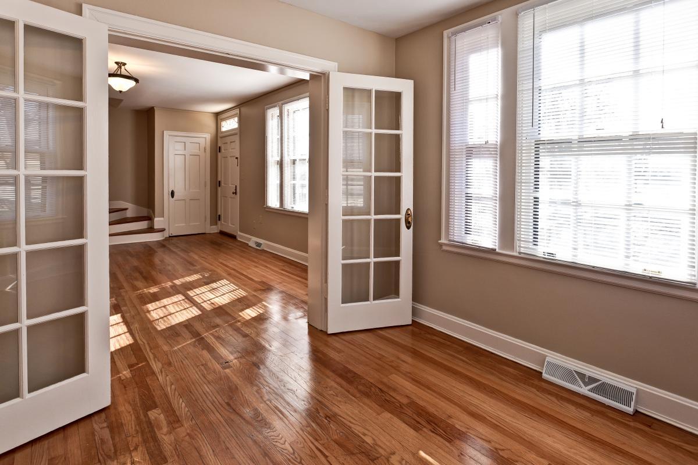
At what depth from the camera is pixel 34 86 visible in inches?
76.9

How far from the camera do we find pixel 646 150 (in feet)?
7.47

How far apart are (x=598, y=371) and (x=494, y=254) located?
1004 millimetres

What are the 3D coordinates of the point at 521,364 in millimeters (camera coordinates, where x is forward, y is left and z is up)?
(2934, -1244, -954)

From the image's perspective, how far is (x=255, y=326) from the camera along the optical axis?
142 inches

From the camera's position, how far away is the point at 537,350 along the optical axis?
286 centimetres

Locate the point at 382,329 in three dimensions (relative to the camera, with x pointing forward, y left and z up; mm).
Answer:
(3570, -294, -855)

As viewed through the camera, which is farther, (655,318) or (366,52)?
(366,52)

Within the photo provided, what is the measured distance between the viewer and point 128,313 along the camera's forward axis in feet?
12.8

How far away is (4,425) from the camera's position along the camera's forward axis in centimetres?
188

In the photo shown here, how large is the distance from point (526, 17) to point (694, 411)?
2587mm

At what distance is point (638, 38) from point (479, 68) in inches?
41.6

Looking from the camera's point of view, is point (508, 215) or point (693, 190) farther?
point (508, 215)

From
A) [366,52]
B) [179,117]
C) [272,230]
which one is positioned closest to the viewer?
[366,52]

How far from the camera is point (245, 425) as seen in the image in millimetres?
2143

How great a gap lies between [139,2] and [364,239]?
228cm

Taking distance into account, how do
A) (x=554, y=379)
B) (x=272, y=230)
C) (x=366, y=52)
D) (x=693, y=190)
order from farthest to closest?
(x=272, y=230), (x=366, y=52), (x=554, y=379), (x=693, y=190)

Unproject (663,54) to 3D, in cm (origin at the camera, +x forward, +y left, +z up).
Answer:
(219, -170, 96)

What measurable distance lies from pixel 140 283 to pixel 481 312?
3.99 m

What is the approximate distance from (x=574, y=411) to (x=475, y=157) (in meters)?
1.87

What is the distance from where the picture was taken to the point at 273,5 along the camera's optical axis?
3049 mm

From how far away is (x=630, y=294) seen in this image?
240 cm

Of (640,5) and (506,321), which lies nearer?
(640,5)
